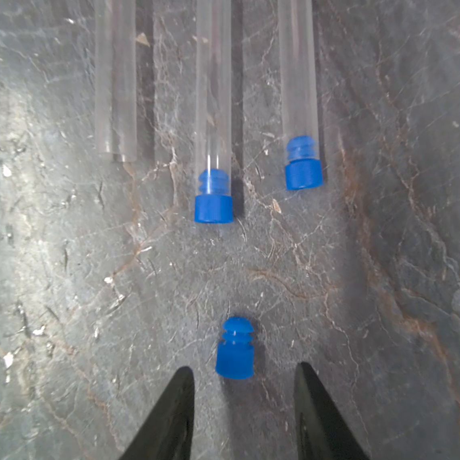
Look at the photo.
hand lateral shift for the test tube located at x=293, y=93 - right by 23 mm
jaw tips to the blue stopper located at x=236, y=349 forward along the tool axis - 20 mm
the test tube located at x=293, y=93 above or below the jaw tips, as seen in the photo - above
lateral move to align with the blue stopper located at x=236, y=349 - left by 2 mm
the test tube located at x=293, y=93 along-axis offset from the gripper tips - 73 mm
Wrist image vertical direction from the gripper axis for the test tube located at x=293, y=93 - up
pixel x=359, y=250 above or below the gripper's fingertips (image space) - above
